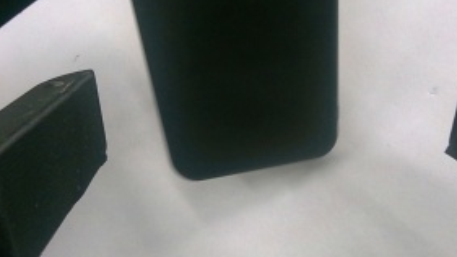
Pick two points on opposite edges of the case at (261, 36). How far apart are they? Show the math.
Actual span ≈ 7.4 cm
Edge pixels: (142, 36), (337, 36)
Apparent span = 337 − 142 = 195 px
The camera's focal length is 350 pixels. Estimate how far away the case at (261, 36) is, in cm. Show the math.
Depth = focal length × actual span / apparent span = 350 × 7.4 / 195 = 13.3 cm
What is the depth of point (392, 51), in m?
0.20
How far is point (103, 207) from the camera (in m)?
0.20
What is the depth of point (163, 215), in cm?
18.8
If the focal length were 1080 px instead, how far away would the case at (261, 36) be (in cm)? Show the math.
Depth = focal length × actual span / apparent span = 1080 × 7.4 / 195 = 41.0 cm
